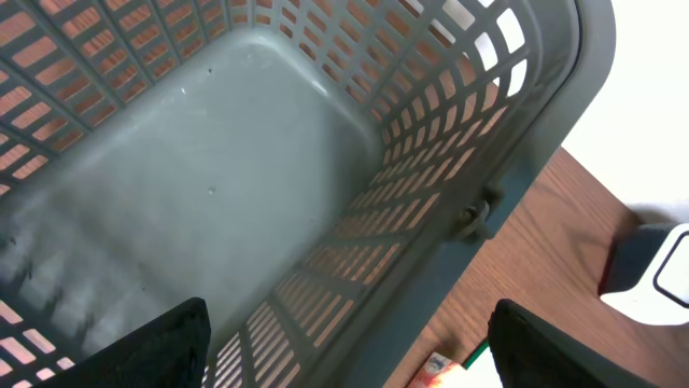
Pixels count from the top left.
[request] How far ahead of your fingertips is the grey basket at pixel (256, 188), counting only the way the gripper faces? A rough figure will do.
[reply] around 27cm
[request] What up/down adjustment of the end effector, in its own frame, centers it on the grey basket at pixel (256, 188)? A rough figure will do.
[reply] down by 9cm
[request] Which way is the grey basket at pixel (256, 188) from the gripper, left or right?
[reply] left
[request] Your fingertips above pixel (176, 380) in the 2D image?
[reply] yes
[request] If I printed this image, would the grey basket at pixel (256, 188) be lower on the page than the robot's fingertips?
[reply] no
